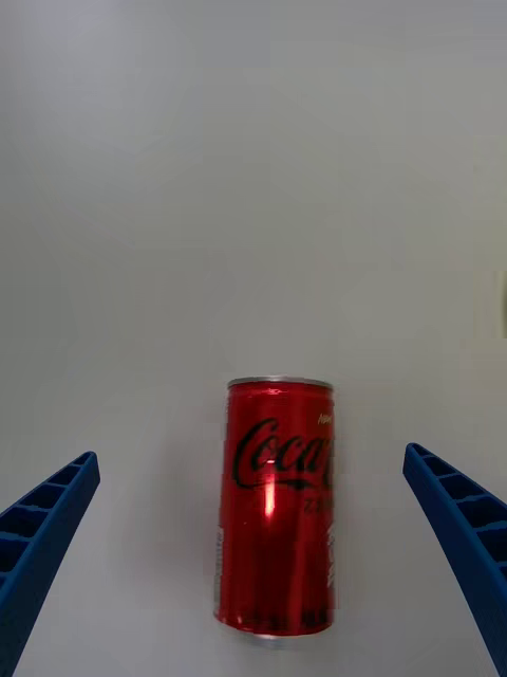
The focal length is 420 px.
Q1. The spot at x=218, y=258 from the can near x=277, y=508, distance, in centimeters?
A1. 14.7 cm

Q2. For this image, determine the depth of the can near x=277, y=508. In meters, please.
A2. 0.167 m

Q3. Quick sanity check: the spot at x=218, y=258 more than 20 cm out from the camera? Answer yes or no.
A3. Yes

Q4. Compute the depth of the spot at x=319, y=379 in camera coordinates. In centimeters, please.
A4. 23.7 cm

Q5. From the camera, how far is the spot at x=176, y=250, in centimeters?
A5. 24.9 cm

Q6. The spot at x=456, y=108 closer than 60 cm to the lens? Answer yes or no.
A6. Yes

